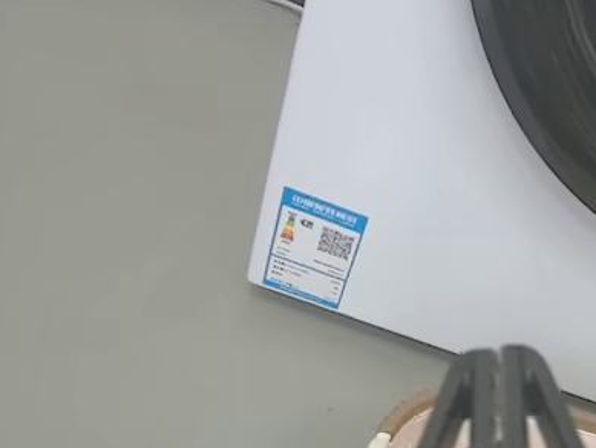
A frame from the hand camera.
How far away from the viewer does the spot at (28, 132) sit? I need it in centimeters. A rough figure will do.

87

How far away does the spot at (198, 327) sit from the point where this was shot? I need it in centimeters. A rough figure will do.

73

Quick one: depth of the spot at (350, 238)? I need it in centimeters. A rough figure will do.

69

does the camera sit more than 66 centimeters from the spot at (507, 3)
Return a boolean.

false

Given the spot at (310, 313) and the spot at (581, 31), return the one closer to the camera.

spot at (581, 31)

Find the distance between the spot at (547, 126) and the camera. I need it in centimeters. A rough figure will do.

52

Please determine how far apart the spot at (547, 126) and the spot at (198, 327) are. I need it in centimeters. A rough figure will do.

37

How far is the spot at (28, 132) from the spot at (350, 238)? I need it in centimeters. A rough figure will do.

37

